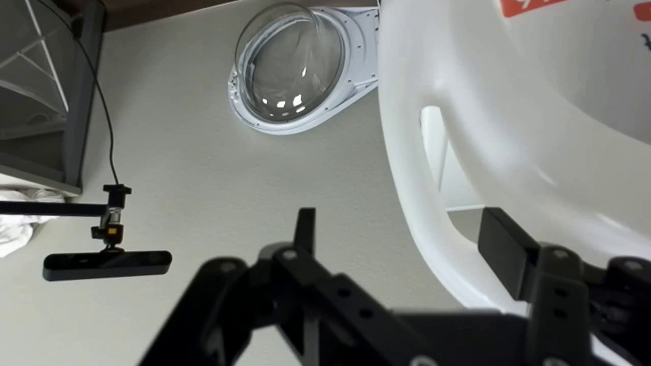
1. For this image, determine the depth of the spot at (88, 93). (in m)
1.61 meters
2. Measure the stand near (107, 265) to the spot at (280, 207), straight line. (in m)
0.70 meters
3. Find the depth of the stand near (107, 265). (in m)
0.57 meters
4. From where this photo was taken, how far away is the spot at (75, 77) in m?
1.60 meters
